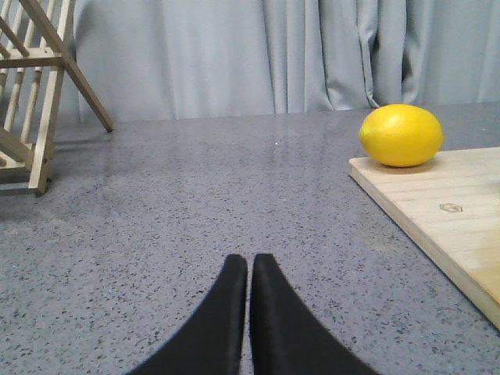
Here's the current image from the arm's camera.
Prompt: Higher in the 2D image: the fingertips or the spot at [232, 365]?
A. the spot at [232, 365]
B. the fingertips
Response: B.

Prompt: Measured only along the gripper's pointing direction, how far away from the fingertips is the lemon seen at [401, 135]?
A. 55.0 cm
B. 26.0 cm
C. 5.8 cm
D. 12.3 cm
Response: B.

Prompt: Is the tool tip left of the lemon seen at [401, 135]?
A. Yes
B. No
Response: A.

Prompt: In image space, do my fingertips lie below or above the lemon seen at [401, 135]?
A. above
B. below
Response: B.

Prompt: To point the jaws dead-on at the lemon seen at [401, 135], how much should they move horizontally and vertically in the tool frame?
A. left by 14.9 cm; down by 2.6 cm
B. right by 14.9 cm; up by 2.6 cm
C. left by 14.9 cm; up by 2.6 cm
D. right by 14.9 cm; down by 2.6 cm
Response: D.

